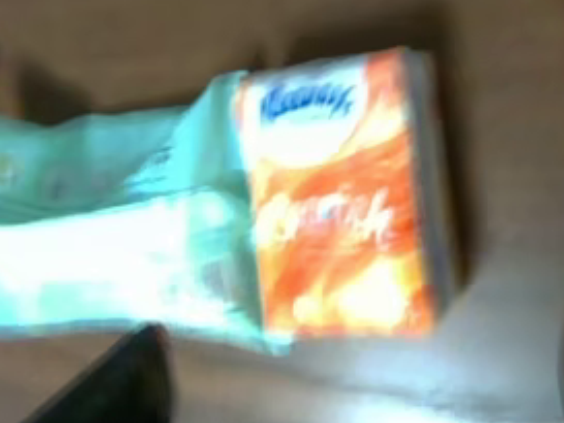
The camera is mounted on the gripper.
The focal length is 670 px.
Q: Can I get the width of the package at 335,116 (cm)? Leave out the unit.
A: 5.2
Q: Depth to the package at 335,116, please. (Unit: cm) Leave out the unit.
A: 17.5
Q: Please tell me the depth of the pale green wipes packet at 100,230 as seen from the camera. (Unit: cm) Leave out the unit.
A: 20.0
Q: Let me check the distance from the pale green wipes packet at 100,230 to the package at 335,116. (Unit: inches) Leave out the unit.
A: 3.2
